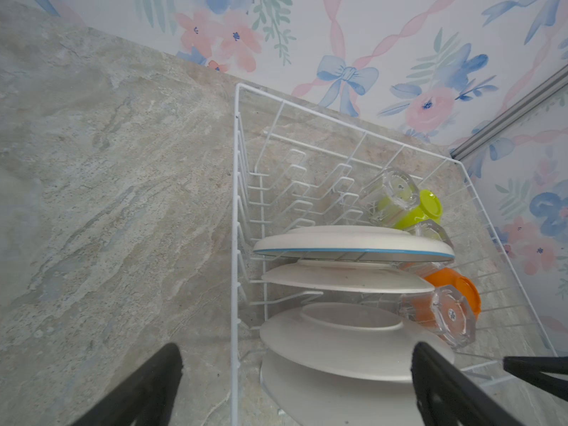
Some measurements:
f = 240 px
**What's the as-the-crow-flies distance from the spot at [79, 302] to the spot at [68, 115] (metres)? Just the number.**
0.225

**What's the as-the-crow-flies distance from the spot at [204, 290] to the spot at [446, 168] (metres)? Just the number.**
0.724

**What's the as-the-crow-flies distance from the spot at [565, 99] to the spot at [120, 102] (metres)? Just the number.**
0.957

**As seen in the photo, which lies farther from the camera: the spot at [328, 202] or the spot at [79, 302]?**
spot at [328, 202]

